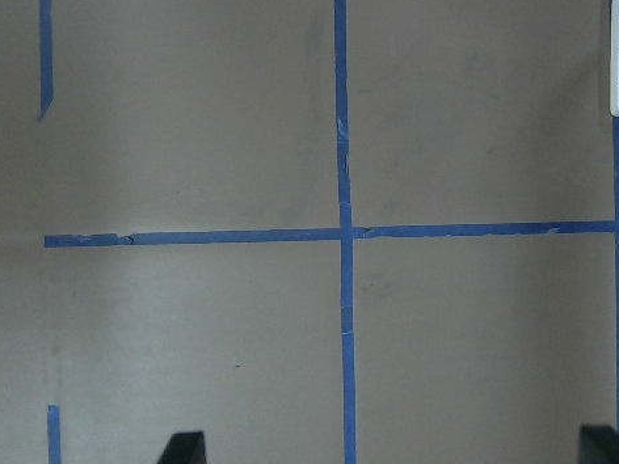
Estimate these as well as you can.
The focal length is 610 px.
Is distance camera to the spot at column 215, row 401 smaller than 1000 millimetres? Yep
Is distance camera to the spot at column 294, row 102 smaller than 1000 millimetres? Yep
Is distance camera to the spot at column 38, row 446 smaller than 240 millimetres? Nope
Is distance camera to the spot at column 287, row 294 smaller than 1000 millimetres? Yep
Is distance camera to the spot at column 177, row 207 smaller than 700 millimetres? Yep
